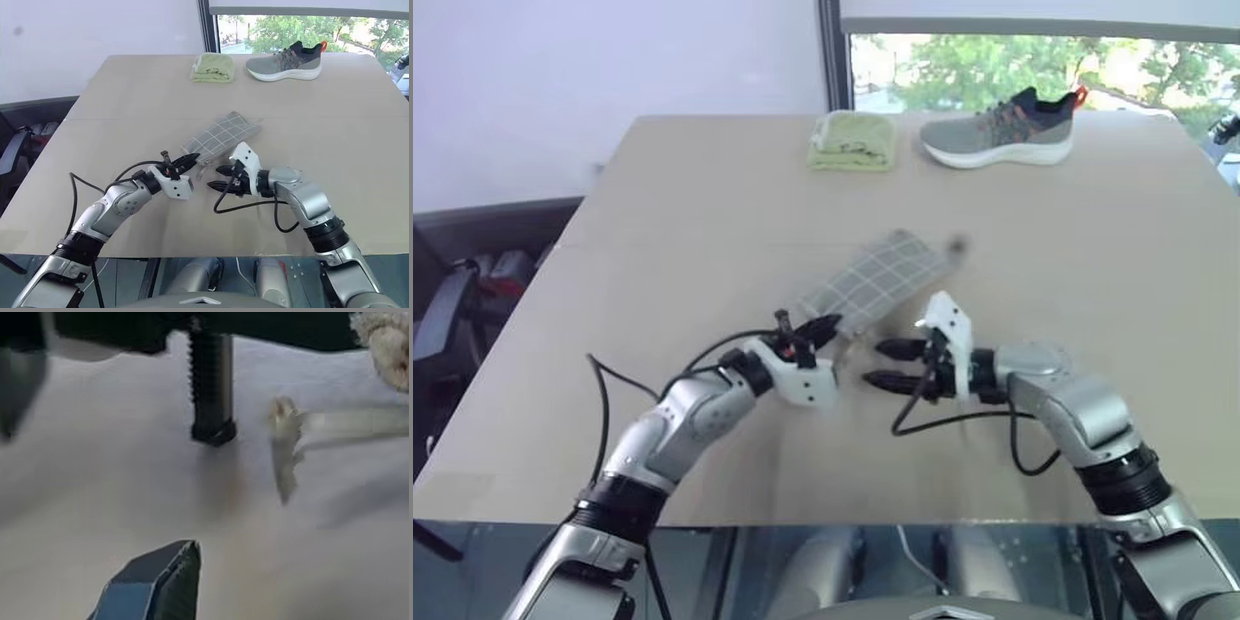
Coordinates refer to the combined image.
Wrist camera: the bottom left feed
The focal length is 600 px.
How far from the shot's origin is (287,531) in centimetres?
15.3

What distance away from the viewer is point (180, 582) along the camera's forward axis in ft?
0.27

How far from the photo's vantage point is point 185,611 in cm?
8.3

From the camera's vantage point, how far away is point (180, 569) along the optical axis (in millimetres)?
84

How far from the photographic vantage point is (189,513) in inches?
6.70

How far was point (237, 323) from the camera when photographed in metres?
0.14

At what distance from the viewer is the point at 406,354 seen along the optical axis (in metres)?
0.12

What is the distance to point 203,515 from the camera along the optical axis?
0.17m

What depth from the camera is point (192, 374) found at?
16.8 centimetres
